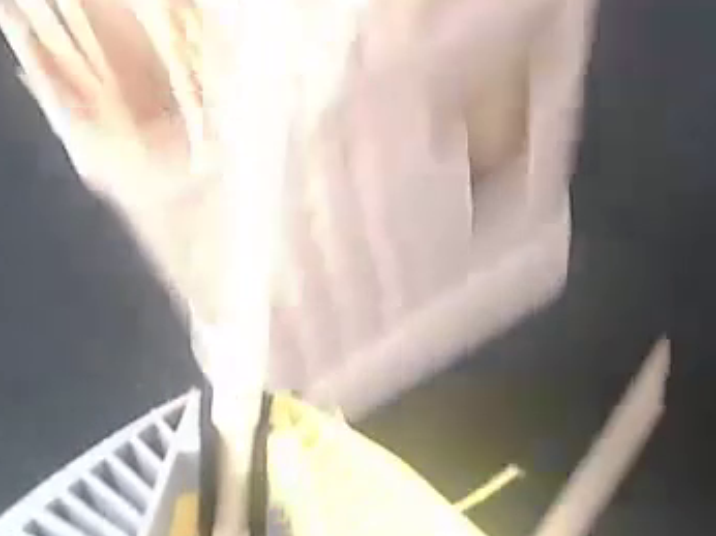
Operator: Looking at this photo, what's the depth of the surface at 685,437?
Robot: Roughly 33.8 cm
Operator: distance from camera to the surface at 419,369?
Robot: Roughly 36.2 cm
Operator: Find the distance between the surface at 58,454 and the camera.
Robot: Roughly 36.8 cm
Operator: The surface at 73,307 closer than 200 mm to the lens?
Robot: No
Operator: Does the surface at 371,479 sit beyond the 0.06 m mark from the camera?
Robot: Yes
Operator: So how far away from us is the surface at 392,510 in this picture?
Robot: Roughly 10.5 cm
